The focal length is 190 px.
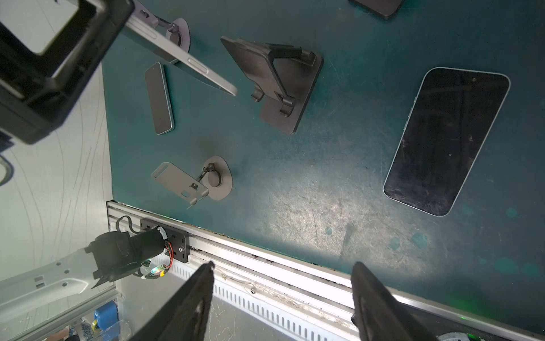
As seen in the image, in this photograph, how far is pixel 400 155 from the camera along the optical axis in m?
0.232

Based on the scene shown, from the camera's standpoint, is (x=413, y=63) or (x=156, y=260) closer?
(x=413, y=63)

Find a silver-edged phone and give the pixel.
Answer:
(182, 64)

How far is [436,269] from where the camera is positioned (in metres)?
0.229

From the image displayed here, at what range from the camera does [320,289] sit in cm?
30.3

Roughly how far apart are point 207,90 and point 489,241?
0.468m

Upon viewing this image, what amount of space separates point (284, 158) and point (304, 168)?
0.037m

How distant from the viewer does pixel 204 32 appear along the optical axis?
37.6 centimetres

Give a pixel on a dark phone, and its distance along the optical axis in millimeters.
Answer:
(446, 140), 210 millimeters

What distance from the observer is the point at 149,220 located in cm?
52.1

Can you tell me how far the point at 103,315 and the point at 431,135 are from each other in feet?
3.331

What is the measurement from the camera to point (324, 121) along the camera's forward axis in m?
0.279

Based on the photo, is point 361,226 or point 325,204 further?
point 325,204

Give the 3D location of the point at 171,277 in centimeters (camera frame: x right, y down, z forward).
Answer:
(-29.2, 27.8, 50.1)

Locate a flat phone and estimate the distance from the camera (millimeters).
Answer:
(159,99), 453 millimeters

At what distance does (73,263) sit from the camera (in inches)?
13.52

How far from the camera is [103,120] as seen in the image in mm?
633

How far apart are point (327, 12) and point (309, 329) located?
455 millimetres

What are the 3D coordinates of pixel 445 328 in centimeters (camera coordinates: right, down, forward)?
(19.2, 18.2, 22.5)
